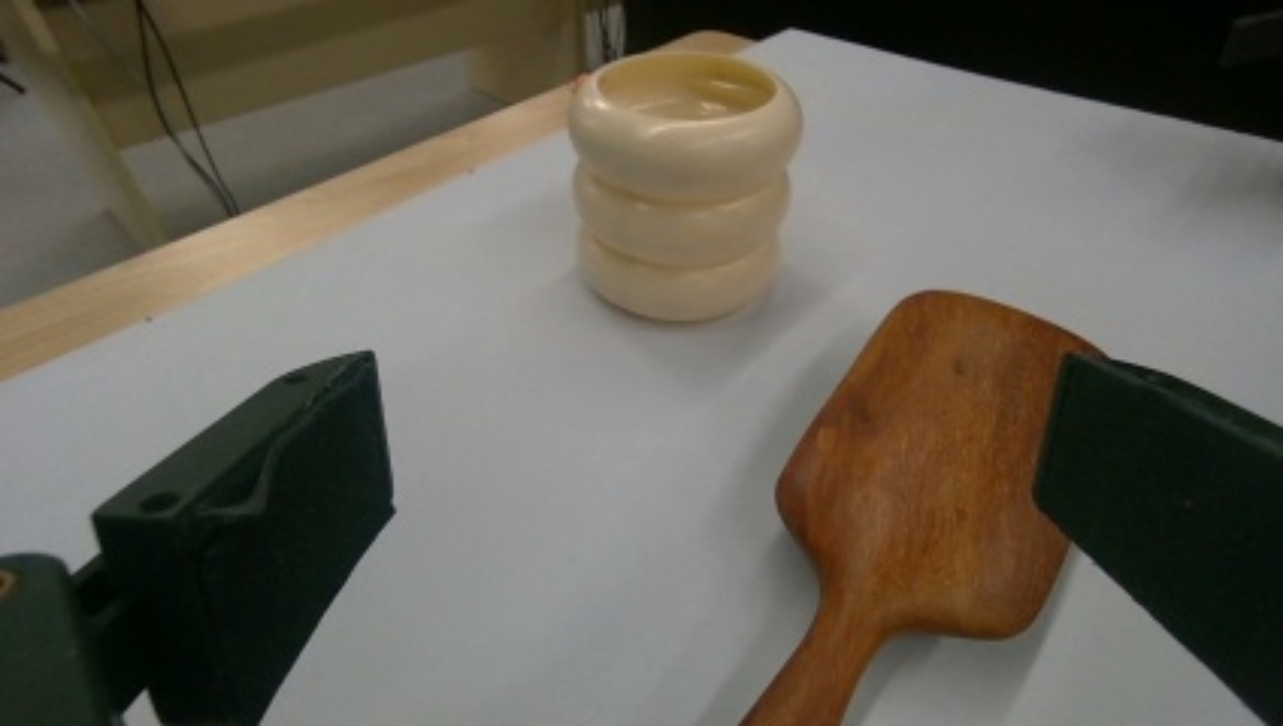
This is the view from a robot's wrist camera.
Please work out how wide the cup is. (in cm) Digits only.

9.7

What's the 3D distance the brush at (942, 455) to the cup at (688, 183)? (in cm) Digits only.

14.0

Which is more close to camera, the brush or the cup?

brush

